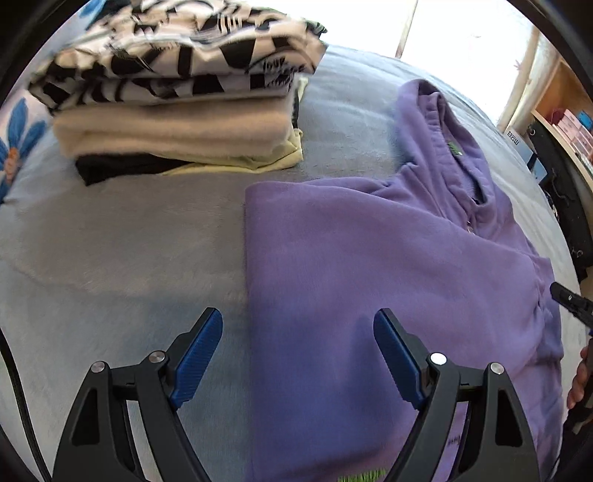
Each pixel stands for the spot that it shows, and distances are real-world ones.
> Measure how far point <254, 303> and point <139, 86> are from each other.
19.1 centimetres.
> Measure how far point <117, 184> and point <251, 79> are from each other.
16.9 centimetres.
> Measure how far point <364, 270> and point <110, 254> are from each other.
19.6 centimetres.
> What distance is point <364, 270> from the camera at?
13.9 centimetres.
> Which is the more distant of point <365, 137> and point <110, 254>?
Point <365, 137>.
